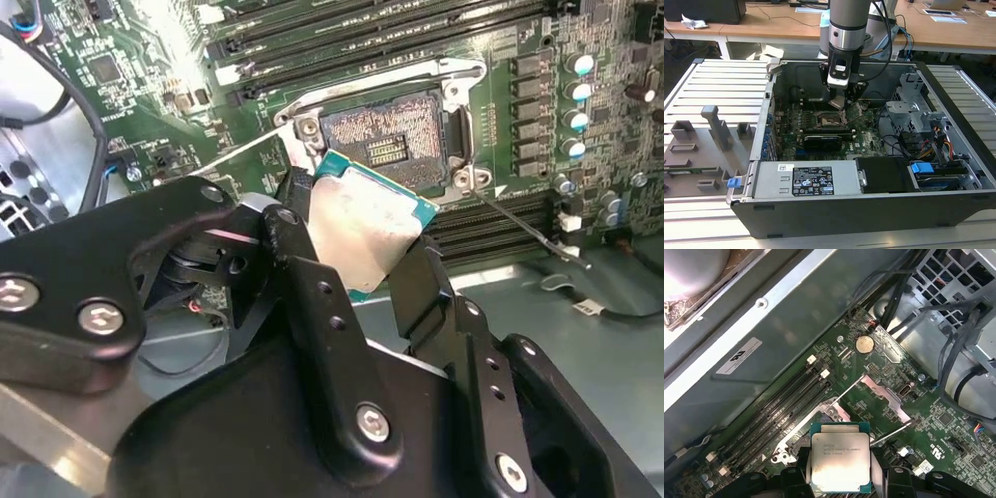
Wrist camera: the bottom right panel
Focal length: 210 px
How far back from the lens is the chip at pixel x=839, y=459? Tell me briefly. Roughly 14.9cm from the viewpoint.
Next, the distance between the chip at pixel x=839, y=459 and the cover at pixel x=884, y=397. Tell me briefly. Approximately 10.4cm.
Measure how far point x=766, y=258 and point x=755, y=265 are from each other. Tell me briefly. Approximately 0.5cm.
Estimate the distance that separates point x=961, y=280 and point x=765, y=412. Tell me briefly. Straight line: 23.5cm.
